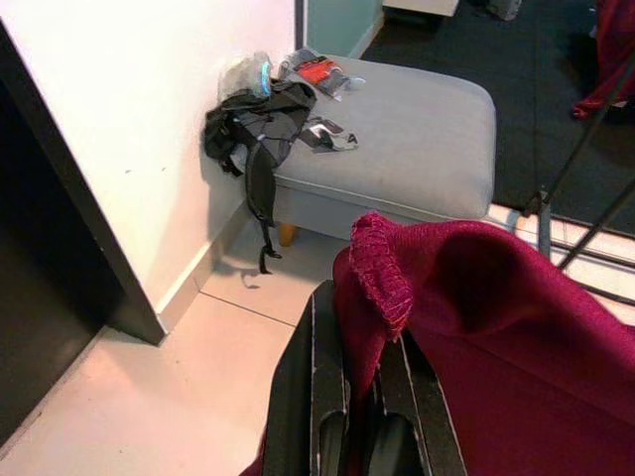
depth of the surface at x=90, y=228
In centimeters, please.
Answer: about 63.4 cm
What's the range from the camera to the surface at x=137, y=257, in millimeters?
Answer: about 757 mm
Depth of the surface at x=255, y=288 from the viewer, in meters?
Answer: about 1.053 m
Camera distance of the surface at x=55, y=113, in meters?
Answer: about 0.512 m
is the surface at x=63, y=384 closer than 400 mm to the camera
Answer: nope
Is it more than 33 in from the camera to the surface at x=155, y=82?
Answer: nope
